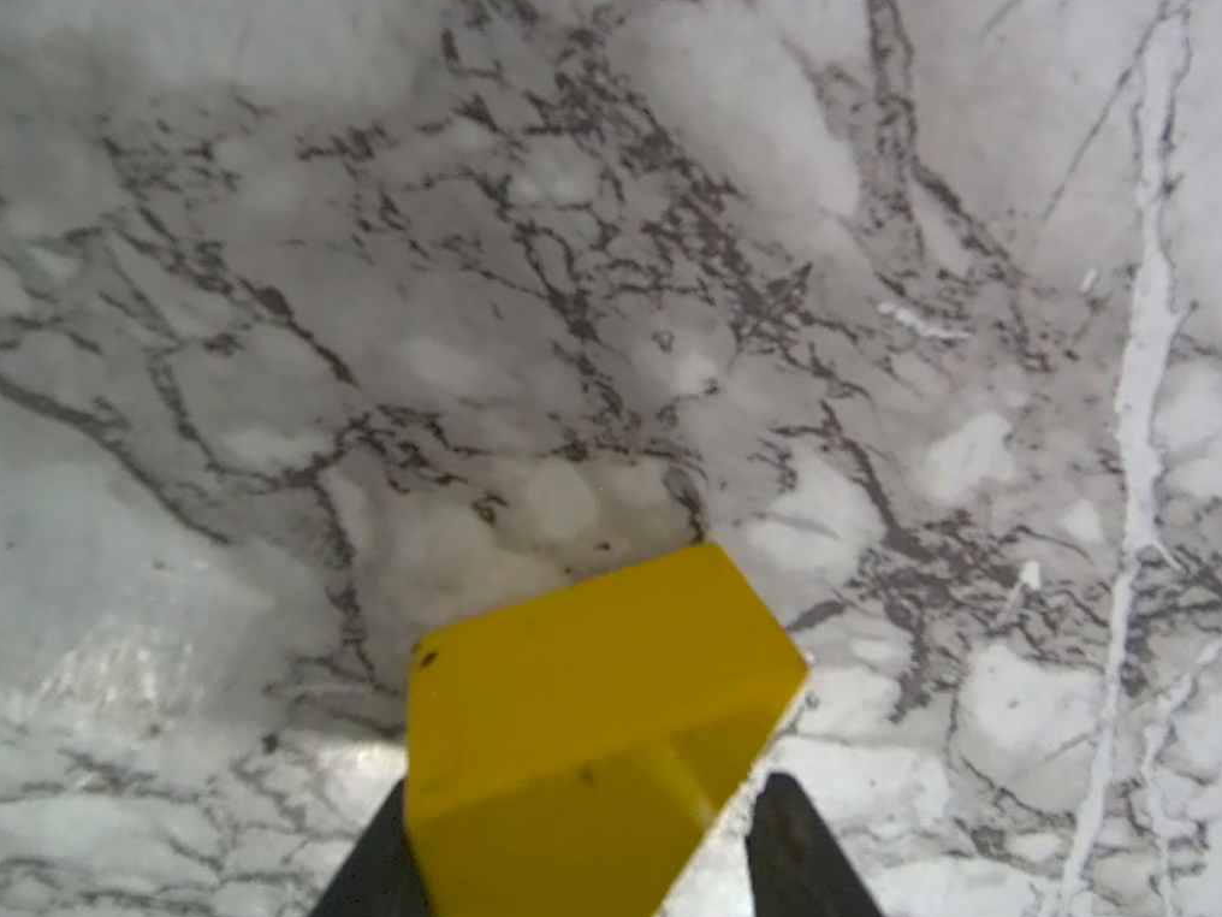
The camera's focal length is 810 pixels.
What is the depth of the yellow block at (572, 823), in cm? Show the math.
Physical size: about 3.6 cm
Edges: (422, 874), (751, 763)
Size in pixels = sqrt((751 - 422)^2 + (874 - 763)^2) = 347 px
Depth = focal length * physical size / size in pixels = 810 * 3.6 / 347 = 8.4 cm
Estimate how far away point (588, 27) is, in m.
0.090
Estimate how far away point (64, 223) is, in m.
0.084
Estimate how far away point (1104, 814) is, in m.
0.136
